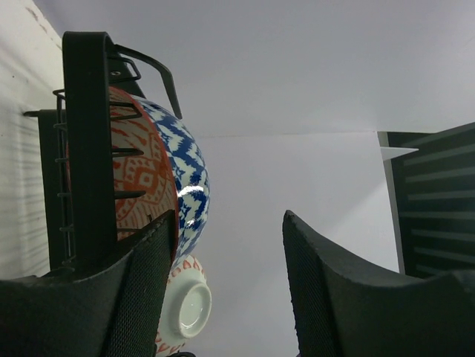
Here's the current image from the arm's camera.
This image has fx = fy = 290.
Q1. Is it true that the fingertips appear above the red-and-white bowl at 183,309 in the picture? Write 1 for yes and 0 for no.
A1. 1

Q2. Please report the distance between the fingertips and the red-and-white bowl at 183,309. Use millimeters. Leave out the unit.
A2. 143

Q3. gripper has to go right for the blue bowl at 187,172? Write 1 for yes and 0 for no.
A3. 0

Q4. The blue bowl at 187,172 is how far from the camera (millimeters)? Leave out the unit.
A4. 147

